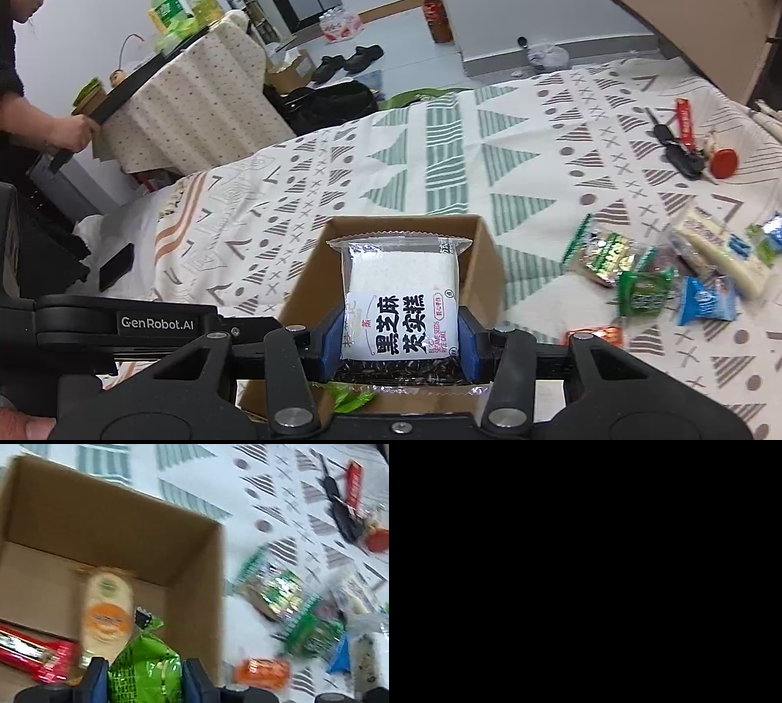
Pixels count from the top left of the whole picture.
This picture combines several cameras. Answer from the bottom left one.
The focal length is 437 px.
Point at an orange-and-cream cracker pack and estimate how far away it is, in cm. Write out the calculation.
Pixel: (106, 616)
Edges: (82, 615), (134, 618)
Apparent span = √((134 - 82)² + (618 - 615)²) = 52 px
Actual span ≈ 3.8 cm
Distance = focal length × actual span / apparent span = 437 × 3.8 / 52 = 31.9 cm
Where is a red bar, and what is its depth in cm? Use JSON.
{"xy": [20, 648], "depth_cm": 29.4}
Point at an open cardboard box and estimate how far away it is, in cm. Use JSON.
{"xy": [193, 607], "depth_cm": 30.9}
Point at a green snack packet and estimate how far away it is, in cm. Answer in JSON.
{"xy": [149, 694], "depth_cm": 12.7}
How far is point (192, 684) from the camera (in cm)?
11.9
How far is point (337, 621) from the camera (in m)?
0.418
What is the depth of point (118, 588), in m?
0.328
